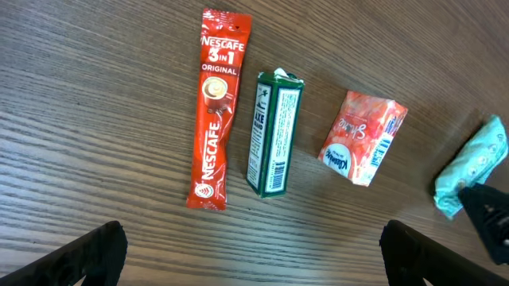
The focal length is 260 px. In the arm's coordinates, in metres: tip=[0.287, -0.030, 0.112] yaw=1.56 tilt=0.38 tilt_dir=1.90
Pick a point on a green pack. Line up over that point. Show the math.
Green pack: pixel (280, 87)
Going straight down, the gripper lands at: (200, 140)
Gap right in the image: about 0.054 m
Gap up in the image: about 0.041 m
Image right, in the arm's axes = (cos(yaw), sin(yaw)) = (cos(1.56), sin(1.56)) = (0.011, 1.000)
Image up, in the arm's axes = (-sin(yaw), cos(yaw)) = (-1.000, 0.011)
Move = gap right * image right + gap up * image up = 0.054 * (0.011, 1.000) + 0.041 * (-1.000, 0.011) = (-0.040, 0.054) m
Target = tip + move = (0.287, -0.030) + (-0.040, 0.054) = (0.247, 0.024) m
Distance to move = sqrt((-0.040)^2 + 0.054^2) = 0.067 m
Already lined up (within 0.02 m)? 0.067 >= 0.02, so no
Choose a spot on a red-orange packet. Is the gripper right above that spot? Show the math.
Red-orange packet: pixel (225, 25)
Going straight down, the gripper lands at: (200, 140)
Gap right in the image: about 0.021 m
Gap up in the image: about 0.082 m
Image right, in the arm's axes = (cos(yaw), sin(yaw)) = (cos(1.56), sin(1.56)) = (0.011, 1.000)
Image up, in the arm's axes = (-sin(yaw), cos(yaw)) = (-1.000, 0.011)
Move = gap right * image right + gap up * image up = 0.021 * (0.011, 1.000) + 0.082 * (-1.000, 0.011) = (-0.082, 0.022) m
Target = tip + move = (0.287, -0.030) + (-0.082, 0.022) = (0.205, -0.008) m
Distance to move = sqrt((-0.082)^2 + 0.022^2) = 0.085 m
Lined up (within 0.02 m)? 0.085 >= 0.02, so no
